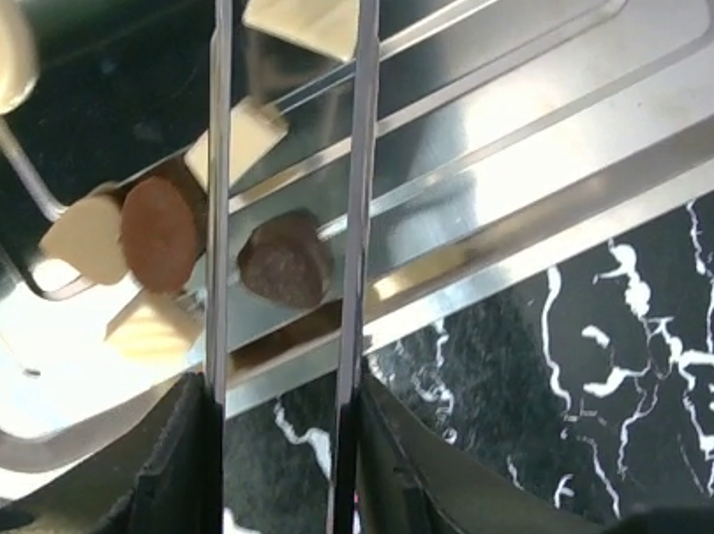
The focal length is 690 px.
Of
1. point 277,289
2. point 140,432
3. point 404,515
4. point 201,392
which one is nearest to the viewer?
point 404,515

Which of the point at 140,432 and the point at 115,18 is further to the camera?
the point at 115,18

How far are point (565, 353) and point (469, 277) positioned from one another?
0.05 m

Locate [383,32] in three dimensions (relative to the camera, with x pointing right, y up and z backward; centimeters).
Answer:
(0.8, 7.3, -22.0)

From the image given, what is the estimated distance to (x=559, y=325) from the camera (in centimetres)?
25.7

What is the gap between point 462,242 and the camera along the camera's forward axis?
24.2cm

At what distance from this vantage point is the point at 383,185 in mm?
235

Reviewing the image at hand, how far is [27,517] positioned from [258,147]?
6.41 inches

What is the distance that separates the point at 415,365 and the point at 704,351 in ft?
0.35

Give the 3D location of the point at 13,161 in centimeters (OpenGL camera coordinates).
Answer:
(-11.4, 3.5, -22.0)

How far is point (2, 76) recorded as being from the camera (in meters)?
0.20

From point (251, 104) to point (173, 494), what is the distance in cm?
15.7

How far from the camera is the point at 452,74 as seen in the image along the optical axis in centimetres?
22.6

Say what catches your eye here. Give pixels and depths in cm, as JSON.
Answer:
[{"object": "silver tray", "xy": [565, 81], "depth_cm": 23.0}]

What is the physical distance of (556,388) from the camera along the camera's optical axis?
264 mm

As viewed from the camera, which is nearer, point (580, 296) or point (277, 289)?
point (277, 289)

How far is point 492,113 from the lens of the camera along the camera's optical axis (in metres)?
0.23

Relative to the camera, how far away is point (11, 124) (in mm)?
217
